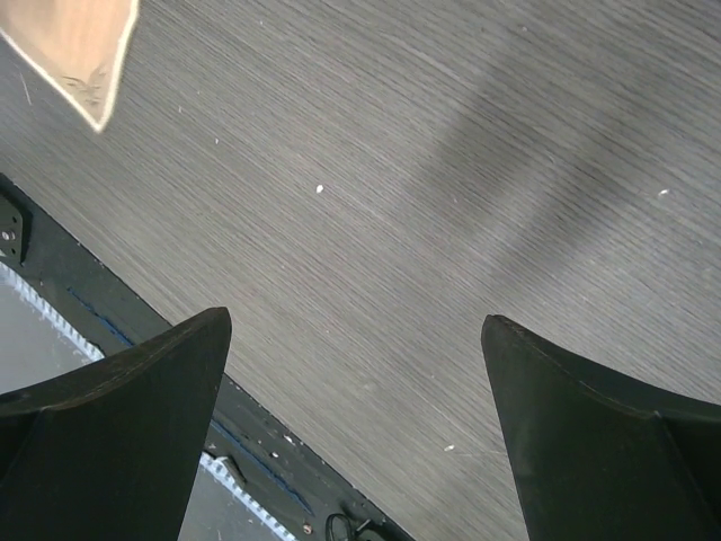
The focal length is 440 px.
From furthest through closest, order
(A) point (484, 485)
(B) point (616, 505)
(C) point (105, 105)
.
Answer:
(C) point (105, 105) → (A) point (484, 485) → (B) point (616, 505)

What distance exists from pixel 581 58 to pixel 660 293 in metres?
0.111

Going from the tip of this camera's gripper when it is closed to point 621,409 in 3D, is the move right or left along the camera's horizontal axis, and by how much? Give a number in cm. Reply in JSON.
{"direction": "right", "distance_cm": 4.5}

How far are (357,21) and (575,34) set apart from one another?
10.2cm

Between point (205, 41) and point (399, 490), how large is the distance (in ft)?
1.077

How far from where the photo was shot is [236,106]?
0.884ft

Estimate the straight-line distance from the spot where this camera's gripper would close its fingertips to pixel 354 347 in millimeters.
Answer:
148

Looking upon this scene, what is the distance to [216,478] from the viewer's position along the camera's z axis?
1.390ft

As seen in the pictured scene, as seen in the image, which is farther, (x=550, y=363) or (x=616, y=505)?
(x=550, y=363)

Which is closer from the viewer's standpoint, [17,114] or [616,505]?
[616,505]

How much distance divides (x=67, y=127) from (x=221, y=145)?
159 millimetres

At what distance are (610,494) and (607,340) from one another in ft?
0.546

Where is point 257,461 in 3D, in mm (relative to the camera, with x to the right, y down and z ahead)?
(-92, 168, 385)

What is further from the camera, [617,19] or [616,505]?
[617,19]

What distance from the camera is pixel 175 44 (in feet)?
0.897

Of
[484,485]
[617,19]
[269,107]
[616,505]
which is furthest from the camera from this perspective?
[484,485]

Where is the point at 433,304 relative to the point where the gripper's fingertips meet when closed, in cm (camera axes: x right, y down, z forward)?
(4.4, 0.2, 10.7)

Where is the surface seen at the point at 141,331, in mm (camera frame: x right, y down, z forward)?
(-200, 56, 398)

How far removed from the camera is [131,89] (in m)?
0.303

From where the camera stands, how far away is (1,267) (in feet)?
1.540

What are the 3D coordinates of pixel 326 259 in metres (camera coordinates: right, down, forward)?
(-0.023, -0.006, 0.279)

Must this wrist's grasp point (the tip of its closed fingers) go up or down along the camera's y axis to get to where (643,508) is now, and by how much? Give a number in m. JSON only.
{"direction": "down", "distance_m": 0.019}

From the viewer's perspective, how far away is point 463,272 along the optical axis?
24.1 centimetres

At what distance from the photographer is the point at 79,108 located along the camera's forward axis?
1.090 ft

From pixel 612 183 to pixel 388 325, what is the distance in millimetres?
144

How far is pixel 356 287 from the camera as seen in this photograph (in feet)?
0.906

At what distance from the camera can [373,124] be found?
235mm
